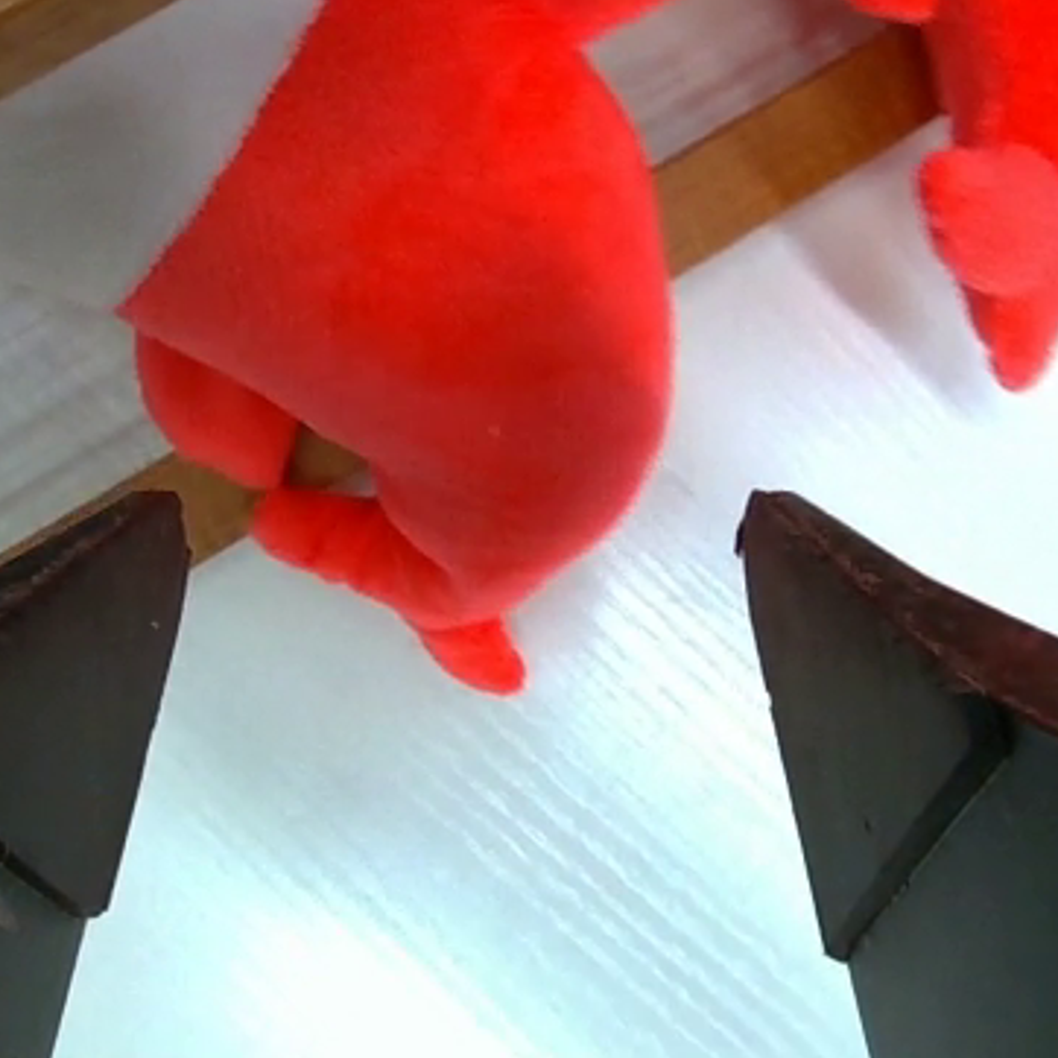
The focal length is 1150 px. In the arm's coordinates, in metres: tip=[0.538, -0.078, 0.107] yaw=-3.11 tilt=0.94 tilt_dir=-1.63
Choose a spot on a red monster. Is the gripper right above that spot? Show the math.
Red monster: pixel (445, 258)
Going straight down, the gripper lands at: (450, 506)
Error right in the image ≈ -0.002 m
Error up in the image ≈ 0.033 m
Image right, in the arm's axes = (cos(yaw), sin(yaw)) = (cos(-3.11), sin(-3.11)) = (-1.000, -0.032)
Image up, in the arm's axes = (-sin(yaw), cos(yaw)) = (0.032, -1.000)
Move = error right × image right + error up × image up = -0.002 × (-1.000, -0.032) + 0.033 × (0.032, -1.000) = (0.003, -0.033) m
New position = tip + move = (0.538, -0.078) + (0.003, -0.033) = (0.541, -0.111) m
Length of the move = √(0.003² + (-0.033)²) = 0.033 m
Lined up (within 0.02 m)? 0.033 ≥ 0.02, so no
